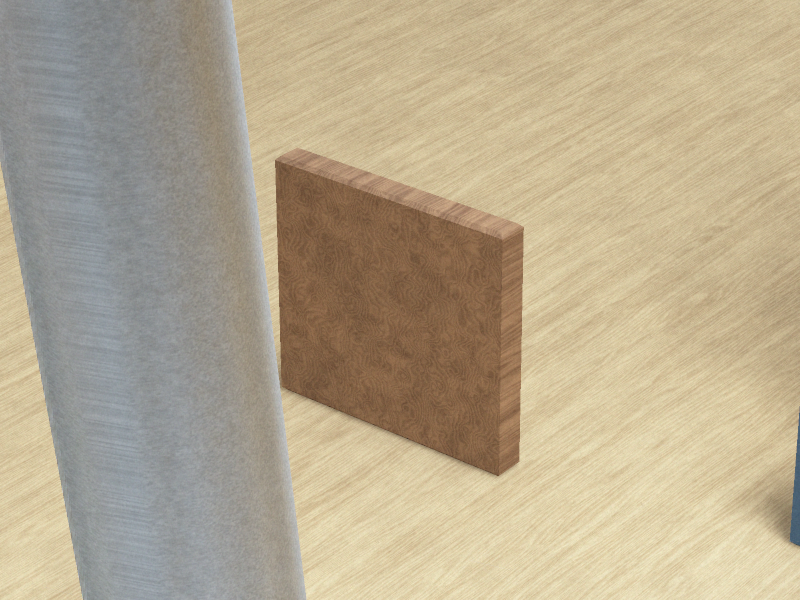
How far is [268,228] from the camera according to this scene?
296.7 cm

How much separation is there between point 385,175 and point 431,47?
1.238 feet

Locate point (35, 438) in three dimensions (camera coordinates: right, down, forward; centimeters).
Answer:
(-34.5, 13.1, 257.6)

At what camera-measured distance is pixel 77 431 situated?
62.6cm

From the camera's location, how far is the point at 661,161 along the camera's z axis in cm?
311.4

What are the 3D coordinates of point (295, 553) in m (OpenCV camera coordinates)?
(-0.026, 0.062, 0.670)

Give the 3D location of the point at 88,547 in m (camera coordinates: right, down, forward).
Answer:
(-0.074, 0.059, 0.650)

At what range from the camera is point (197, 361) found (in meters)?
0.61

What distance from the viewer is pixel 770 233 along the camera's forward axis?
9.680 ft

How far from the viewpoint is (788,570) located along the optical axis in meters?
2.37

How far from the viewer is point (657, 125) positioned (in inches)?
126.04

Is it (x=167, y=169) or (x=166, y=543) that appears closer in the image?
(x=167, y=169)

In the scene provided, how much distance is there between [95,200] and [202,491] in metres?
0.08

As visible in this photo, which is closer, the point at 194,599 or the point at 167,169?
the point at 167,169

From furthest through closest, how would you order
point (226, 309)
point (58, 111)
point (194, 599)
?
1. point (194, 599)
2. point (226, 309)
3. point (58, 111)

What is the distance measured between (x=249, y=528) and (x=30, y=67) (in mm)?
135

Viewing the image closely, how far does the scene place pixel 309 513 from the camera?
8.062 ft

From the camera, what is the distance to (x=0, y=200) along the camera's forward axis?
9.945 ft

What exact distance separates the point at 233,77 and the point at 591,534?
73.40 inches

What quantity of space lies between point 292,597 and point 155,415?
7.7 centimetres

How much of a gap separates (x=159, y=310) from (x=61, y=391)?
3.9 cm

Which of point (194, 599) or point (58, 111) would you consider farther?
point (194, 599)

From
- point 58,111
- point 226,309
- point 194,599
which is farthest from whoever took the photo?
point 194,599
